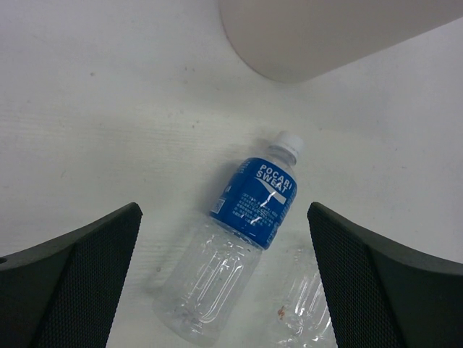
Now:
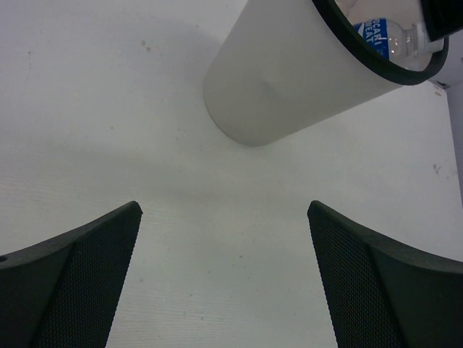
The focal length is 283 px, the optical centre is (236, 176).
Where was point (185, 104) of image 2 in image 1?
[191, 29]
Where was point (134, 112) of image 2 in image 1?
[121, 48]
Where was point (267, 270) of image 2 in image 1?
[308, 239]
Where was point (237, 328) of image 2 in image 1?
[276, 306]
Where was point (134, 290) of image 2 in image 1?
[153, 281]
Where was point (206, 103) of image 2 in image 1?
[220, 25]
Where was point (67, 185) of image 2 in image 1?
[45, 161]
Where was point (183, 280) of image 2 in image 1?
[210, 262]
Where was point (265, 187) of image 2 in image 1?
[304, 136]
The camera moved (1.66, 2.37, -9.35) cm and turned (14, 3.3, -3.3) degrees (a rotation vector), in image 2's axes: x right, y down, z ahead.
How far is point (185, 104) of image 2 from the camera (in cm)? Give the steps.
Match in image 1: (191, 29)
Lens distortion: small
Without the rotation = (191, 29) rotated by (-14, -3.3, 3.3) degrees = (185, 105)
Disparity in y = 105 - 104 = 1 px, too small to triangulate
Depth by eye ≈ 40.4 cm
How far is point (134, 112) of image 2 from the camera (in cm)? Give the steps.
Match in image 1: (121, 48)
Lens distortion: small
Without the rotation = (121, 48) rotated by (-14, -3.3, 3.3) degrees = (117, 116)
Disparity in x = 117 - 134 = -17 px
Pixels from centre = 117 - 236 = -119 px
Depth = (focal length · move right - pixels from centre · move ahead) / disparity = (283 · 1.66 - (-119) · (-9.35)) / (-17) = (469.78 - 1112.65) / (-17) = -642.87 / (-17) = 37.8 cm
